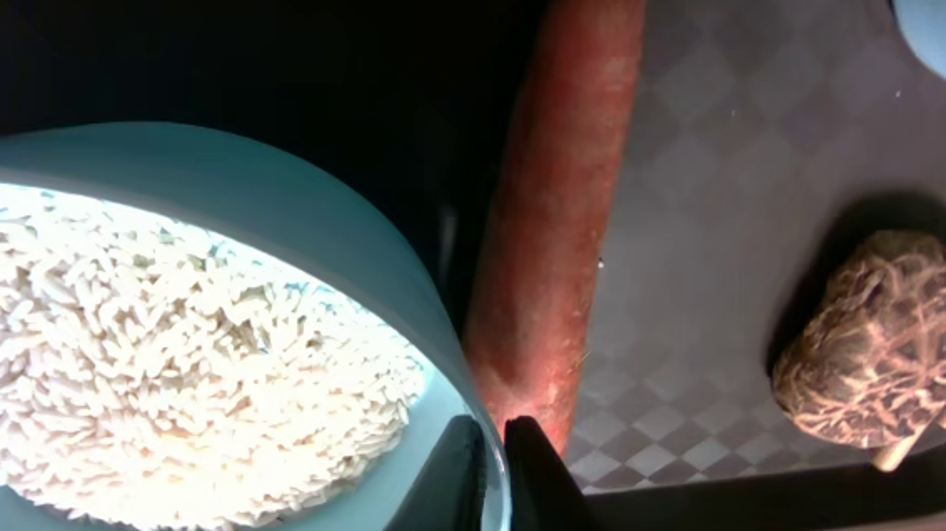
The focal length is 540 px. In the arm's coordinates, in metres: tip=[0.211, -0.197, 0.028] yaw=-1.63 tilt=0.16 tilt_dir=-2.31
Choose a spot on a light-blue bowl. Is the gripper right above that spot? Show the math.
Light-blue bowl: at (194, 174)
Spot straight below the gripper: (479, 387)
Gap right in the image ~ -0.041 m
Gap up in the image ~ 0.048 m
Image right, in the arm's axes = (cos(yaw), sin(yaw)) = (cos(-1.63), sin(-1.63)) = (-0.059, -0.998)
Image up, in the arm's axes = (-sin(yaw), cos(yaw)) = (0.998, -0.059)
Move = gap right * image right + gap up * image up = -0.041 * (-0.059, -0.998) + 0.048 * (0.998, -0.059) = (0.050, 0.038) m
Goal = tip + move = (0.211, -0.197) + (0.050, 0.038) = (0.261, -0.159) m
Distance to move = sqrt(0.050**2 + 0.038**2) = 0.063 m
Lined up (within 0.02 m)? 0.063 >= 0.02, so no
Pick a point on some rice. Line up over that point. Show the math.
Rice: at (186, 389)
Spot straight below the gripper: (479, 387)
Gap right in the image ~ -0.060 m
Gap up in the image ~ -0.004 m
Image right, in the arm's axes = (cos(yaw), sin(yaw)) = (cos(-1.63), sin(-1.63)) = (-0.059, -0.998)
Image up, in the arm's axes = (-sin(yaw), cos(yaw)) = (0.998, -0.059)
Move = gap right * image right + gap up * image up = -0.060 * (-0.059, -0.998) + (-0.004) * (0.998, -0.059) = (0.000, 0.060) m
Goal = tip + move = (0.211, -0.197) + (0.000, 0.060) = (0.211, -0.137) m
Distance to move = sqrt(0.000**2 + 0.060**2) = 0.060 m
Lined up before moving (within 0.02 m)? 0.060 >= 0.02, so no
